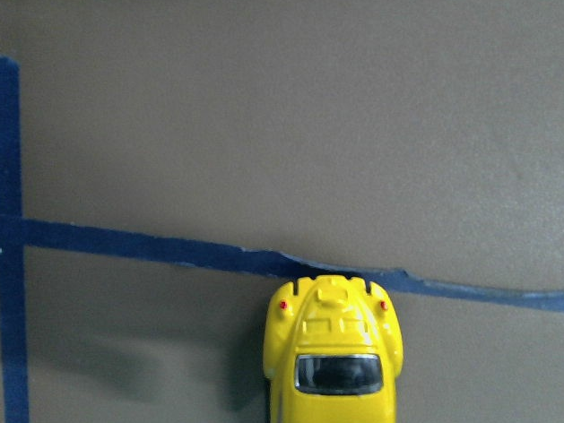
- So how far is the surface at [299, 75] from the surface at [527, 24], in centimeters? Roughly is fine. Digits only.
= 8
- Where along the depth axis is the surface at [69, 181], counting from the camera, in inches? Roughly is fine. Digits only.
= 6
